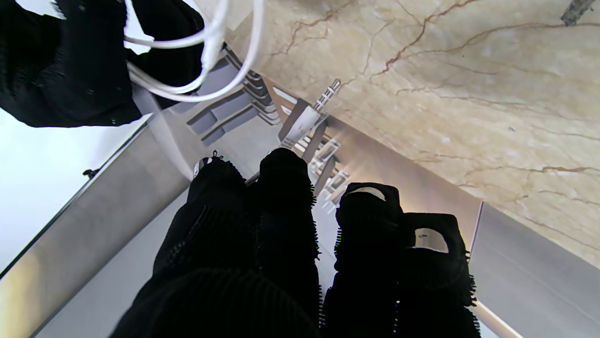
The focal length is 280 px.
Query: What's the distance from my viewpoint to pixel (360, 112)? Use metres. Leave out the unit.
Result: 0.490
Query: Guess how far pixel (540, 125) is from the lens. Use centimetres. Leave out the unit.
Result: 23.1
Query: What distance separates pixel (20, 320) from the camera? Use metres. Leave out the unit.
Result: 0.765
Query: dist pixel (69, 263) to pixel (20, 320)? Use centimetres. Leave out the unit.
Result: 20.2
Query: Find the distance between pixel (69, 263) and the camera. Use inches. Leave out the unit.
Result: 31.5
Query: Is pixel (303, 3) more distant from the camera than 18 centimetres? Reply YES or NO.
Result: YES
